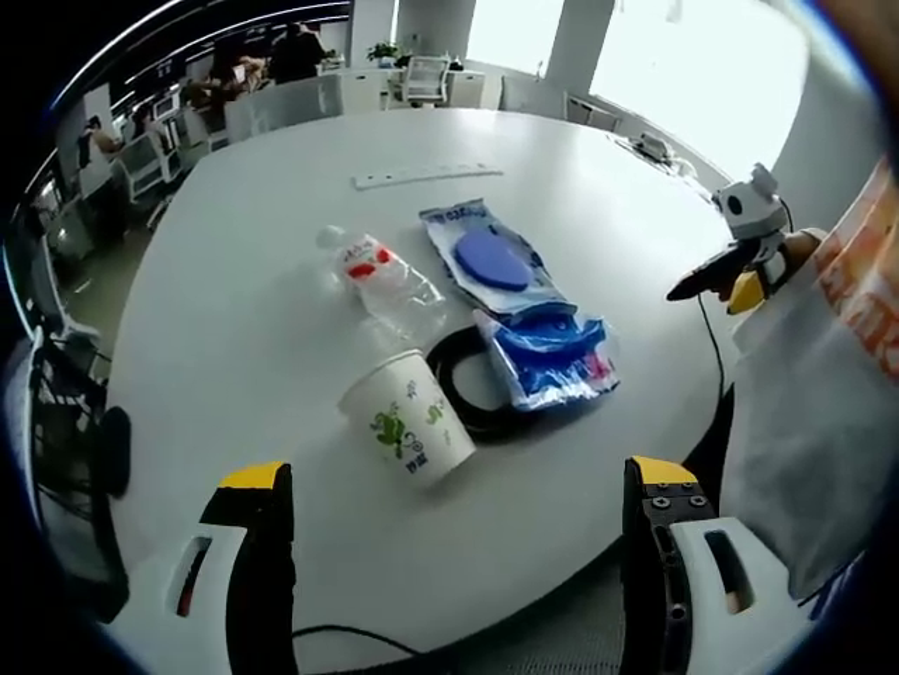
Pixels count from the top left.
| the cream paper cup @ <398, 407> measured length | 0.080 m |
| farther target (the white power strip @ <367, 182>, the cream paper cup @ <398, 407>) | the white power strip |
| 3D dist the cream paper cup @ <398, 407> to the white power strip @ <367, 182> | 0.423 m |
